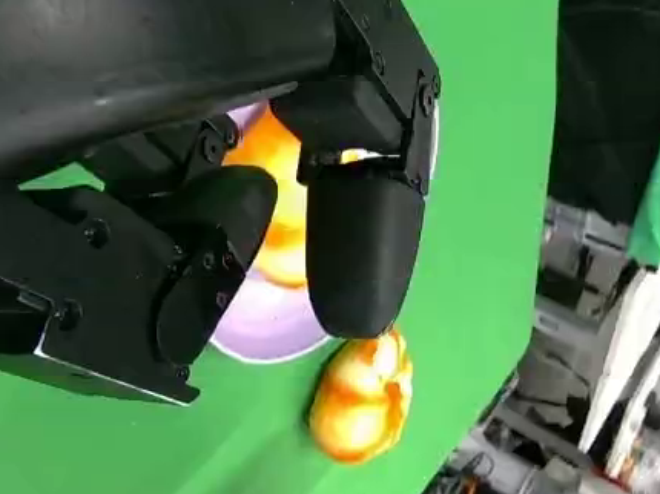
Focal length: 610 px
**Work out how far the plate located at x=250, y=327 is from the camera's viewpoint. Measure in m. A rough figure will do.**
Estimated at 0.35 metres.

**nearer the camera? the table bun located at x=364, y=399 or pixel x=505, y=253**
Going with the table bun located at x=364, y=399.

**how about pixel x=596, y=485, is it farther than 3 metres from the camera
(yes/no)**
no

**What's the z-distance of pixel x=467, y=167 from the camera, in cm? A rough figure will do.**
50 centimetres from the camera.

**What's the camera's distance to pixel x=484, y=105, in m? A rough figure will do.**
Somewhere near 0.48 metres.

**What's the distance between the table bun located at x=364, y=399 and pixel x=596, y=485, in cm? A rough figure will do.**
Around 217 centimetres, point to point.

